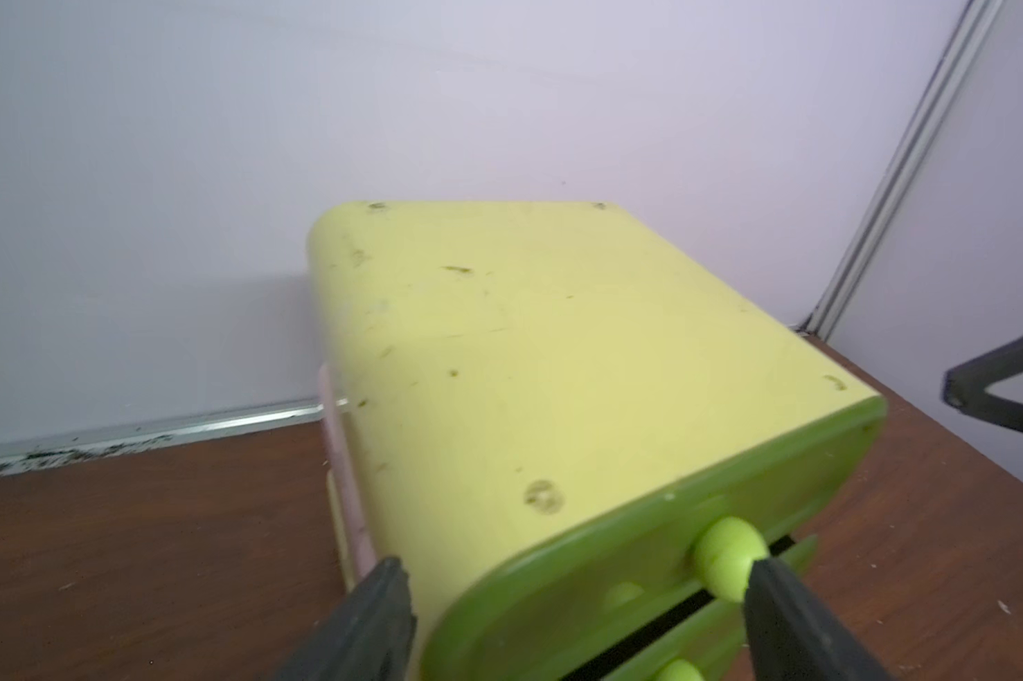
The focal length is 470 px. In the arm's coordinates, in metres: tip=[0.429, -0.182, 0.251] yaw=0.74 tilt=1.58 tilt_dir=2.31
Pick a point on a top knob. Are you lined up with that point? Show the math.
Top knob: pixel (730, 556)
Going straight down, the gripper lands at: (566, 588)
Gap right in the picture ≈ 0.055 m
Gap up in the picture ≈ 0.032 m
Picture right, in the arm's axes = (cos(yaw), sin(yaw)) = (cos(0.74), sin(0.74)) = (0.738, 0.674)
Picture up, in the arm's axes = (-sin(yaw), cos(yaw)) = (-0.674, 0.738)
Move = gap right * picture right + gap up * picture up = 0.055 * (0.738, 0.674) + 0.032 * (-0.674, 0.738) = (0.019, 0.061) m
New position = tip + move = (0.429, -0.182) + (0.019, 0.061) = (0.448, -0.121) m
Distance to move = sqrt(0.019^2 + 0.061^2) = 0.064 m
Lined up (within 0.02 m)? 0.064 >= 0.02, so no
